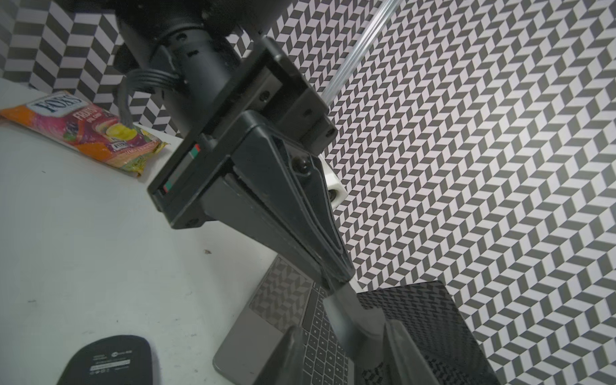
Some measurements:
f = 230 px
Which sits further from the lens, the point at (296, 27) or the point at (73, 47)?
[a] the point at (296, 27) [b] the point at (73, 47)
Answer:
a
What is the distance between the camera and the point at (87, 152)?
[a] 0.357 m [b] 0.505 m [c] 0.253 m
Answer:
a
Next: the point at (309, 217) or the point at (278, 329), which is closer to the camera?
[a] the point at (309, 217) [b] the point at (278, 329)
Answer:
a
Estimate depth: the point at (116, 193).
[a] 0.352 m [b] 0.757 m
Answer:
a
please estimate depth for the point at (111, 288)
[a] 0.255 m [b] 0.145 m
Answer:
a
